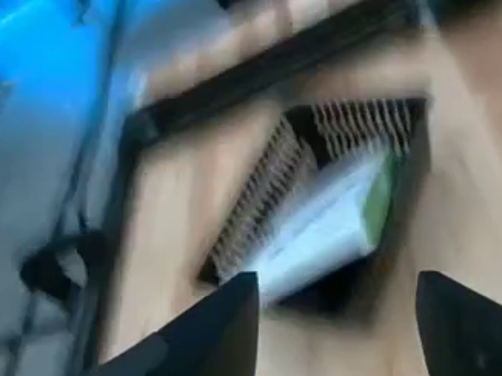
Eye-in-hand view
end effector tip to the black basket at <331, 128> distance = 23.7 centimeters
